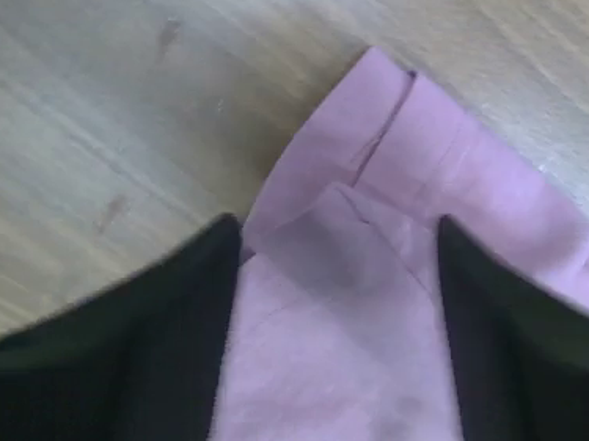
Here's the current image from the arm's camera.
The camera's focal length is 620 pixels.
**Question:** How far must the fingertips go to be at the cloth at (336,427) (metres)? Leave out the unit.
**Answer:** 0.104

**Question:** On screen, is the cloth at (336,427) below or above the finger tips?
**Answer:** below

